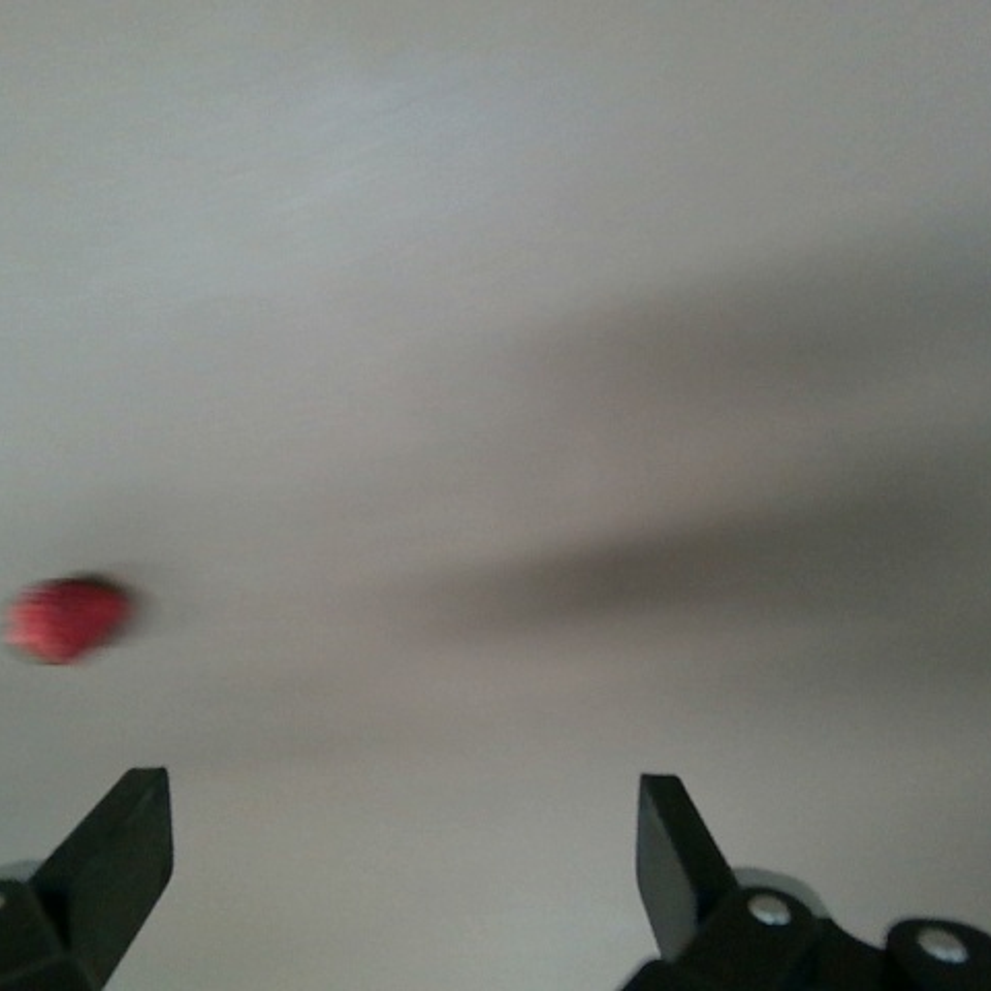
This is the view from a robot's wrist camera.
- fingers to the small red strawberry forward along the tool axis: 12.8 centimeters
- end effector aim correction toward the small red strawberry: left: 13.2 centimeters; up: 0.2 centimeters
